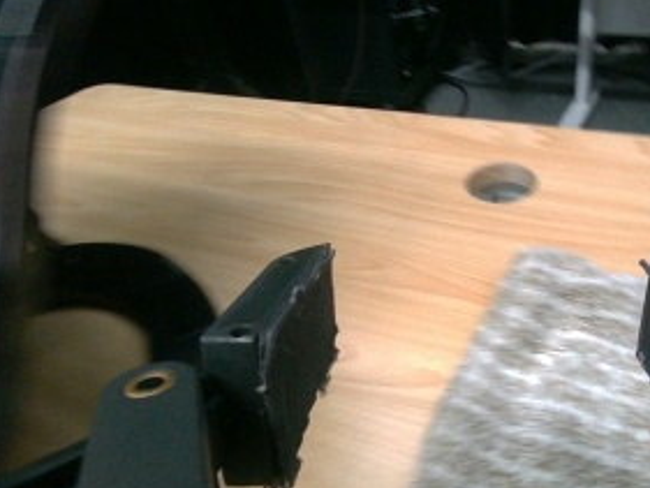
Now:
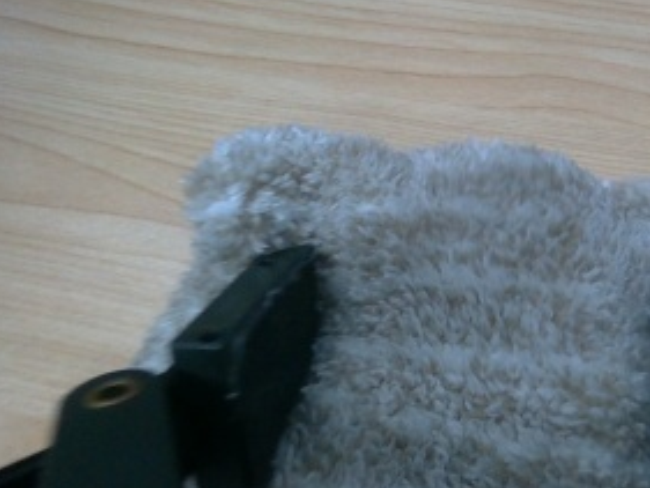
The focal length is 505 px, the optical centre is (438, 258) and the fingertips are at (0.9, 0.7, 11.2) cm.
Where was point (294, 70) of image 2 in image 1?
[520, 239]
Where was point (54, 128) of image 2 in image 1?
[412, 258]
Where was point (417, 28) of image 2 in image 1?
[579, 222]
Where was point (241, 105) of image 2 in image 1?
[497, 253]
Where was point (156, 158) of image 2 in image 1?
[461, 274]
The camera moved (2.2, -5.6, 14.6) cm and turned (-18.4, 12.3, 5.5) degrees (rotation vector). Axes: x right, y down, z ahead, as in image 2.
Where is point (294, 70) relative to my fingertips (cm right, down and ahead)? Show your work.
Same point in image 1: (520, 239)
Lens distortion: small
With the camera's turn undone = (520, 239) rotated by (18.4, -12.3, -5.5) degrees = (401, 66)
Shift in x = 401 - 294 = 107 px
Pixels from centre = 401 - 438 = -37 px
Depth = (focal length × move right - pixels from centre × move ahead) / shift = (505 × 2.2 - (-37) × 14.6) / 107 = (1111 - (-540.2)) / 107 = 1651.2 / 107 = 15.4 cm
Right of the camera = (x - centre x) × depth / focal length = (294 - 438) × 15.4 / 505 = -4.4 cm
Down from the camera = (y - centre y) × depth / focal length = (70 - 258) × 15.4 / 505 = -5.7 cm
Offset = (right, down, depth) - fingertips = (-4.4, -5.7, 15.4) - (0.9, 0.7, 11.2) = (-5.3, -6.4, 4.2) cm
Is that point where the fingertips would close? no
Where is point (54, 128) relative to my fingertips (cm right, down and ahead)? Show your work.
Same point in image 1: (412, 258)
Lens distortion: small
With the camera's turn undone = (412, 258) rotated by (18.4, -12.3, -5.5) degrees = (287, 95)
Shift in x = 287 - 54 = 233 px
Pixels from centre = 287 - 438 = -151 px
Depth = (focal length × move right - pixels from centre × move ahead) / shift = (505 × 2.2 - (-151) × 14.6) / 233 = (1111 - (-2204.6)) / 233 = 3315.6 / 233 = 14.2 cm
Right of the camera = (x - centre x) × depth / focal length = (54 - 438) × 14.2 / 505 = -10.8 cm
Down from the camera = (y - centre y) × depth / focal length = (128 - 258) × 14.2 / 505 = -3.7 cm
Offset = (right, down, depth) - fingertips = (-10.8, -3.7, 14.2) - (0.9, 0.7, 11.2) = (-11.7, -4.4, 3.0) cm
Is that point where the fingertips would close? no
